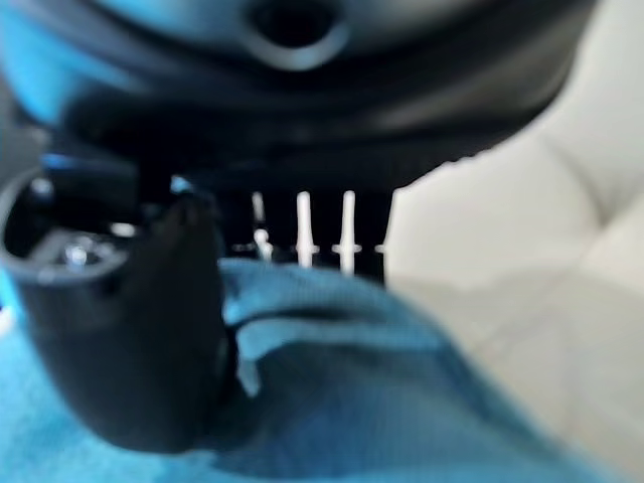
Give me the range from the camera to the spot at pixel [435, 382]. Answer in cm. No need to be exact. 11 centimeters
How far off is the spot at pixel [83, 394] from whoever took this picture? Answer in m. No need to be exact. 0.05 meters
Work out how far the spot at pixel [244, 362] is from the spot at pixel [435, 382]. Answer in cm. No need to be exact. 7 centimeters
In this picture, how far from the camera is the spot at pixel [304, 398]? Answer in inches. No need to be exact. 3 inches
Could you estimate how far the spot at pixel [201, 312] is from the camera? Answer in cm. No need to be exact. 7 centimeters
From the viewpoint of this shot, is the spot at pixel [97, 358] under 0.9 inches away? no
